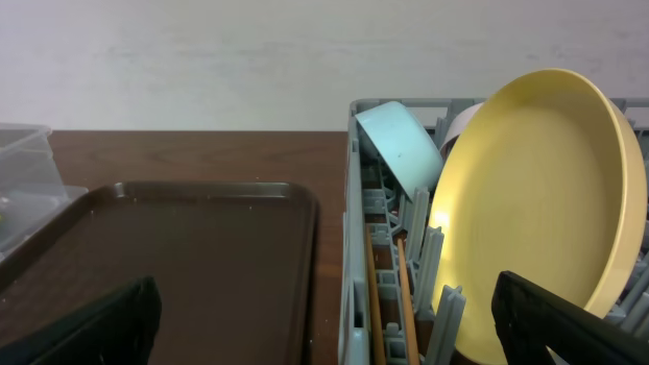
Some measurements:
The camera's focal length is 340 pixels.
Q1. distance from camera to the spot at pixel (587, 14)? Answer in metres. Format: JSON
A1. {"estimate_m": 0.500}

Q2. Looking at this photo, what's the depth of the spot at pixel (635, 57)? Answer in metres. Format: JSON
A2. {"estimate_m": 0.527}

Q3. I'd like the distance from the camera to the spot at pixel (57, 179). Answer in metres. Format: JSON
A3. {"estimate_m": 0.405}

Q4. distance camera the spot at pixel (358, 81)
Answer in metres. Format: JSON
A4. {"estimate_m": 0.561}

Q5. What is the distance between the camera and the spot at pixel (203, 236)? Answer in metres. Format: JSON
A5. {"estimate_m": 0.369}

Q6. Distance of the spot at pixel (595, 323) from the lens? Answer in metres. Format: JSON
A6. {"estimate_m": 0.066}

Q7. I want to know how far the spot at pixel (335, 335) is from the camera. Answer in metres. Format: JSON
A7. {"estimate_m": 0.268}

